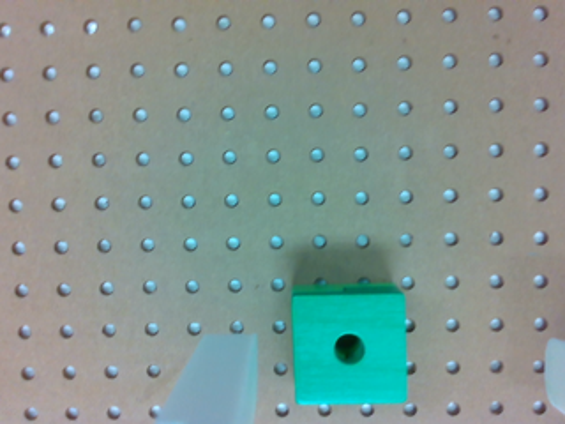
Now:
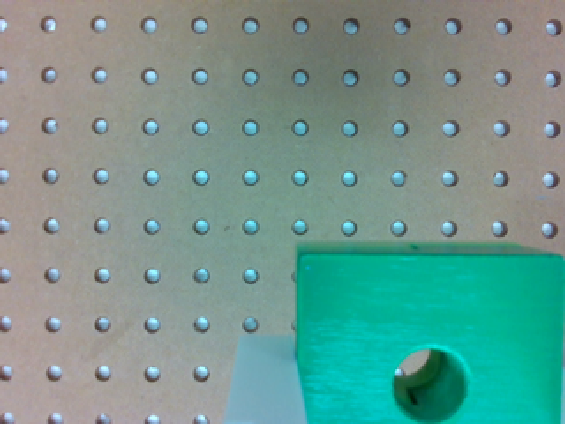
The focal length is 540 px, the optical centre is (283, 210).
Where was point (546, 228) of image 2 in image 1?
[537, 280]
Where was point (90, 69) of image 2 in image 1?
[135, 154]
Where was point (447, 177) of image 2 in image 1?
[448, 237]
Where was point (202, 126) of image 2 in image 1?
[232, 199]
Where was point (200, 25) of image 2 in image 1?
[227, 112]
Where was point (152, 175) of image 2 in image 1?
[191, 242]
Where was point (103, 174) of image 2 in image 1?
[149, 242]
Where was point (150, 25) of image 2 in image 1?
[185, 113]
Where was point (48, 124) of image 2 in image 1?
[100, 201]
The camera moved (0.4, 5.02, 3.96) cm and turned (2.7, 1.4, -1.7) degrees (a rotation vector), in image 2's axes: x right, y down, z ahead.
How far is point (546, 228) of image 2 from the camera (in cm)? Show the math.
Match in image 1: (537, 280)
Lens distortion: small
With the camera's turn undone = (537, 280) rotated by (-2.7, -1.4, 1.7) degrees = (520, 312)
Parallax in y = 312 − 228 = 84 px
Pixels from centre = 312 − 210 = 102 px
Depth = (focal length × move down − pixels from centre × move ahead) ÷ parallax = (540 × 5.02 − 102 × 3.96) ÷ 84 = (2710.8 − 403.92) ÷ 84 = 2306.88 ÷ 84 = 27.5 cm
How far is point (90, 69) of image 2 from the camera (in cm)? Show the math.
Match in image 1: (135, 154)
Lens distortion: small
With the camera's turn undone = (135, 154) rotated by (-2.7, -1.4, 1.7) degrees = (123, 175)
Parallax in y = 175 − 69 = 106 px
Pixels from centre = 175 − 210 = -35 px
Depth = (focal length × move down − pixels from centre × move ahead) ÷ parallax = (540 × 5.02 − (-35) × 3.96) ÷ 106 = (2710.8 − (-138.6)) ÷ 106 = 2849.4 ÷ 106 = 26.9 cm
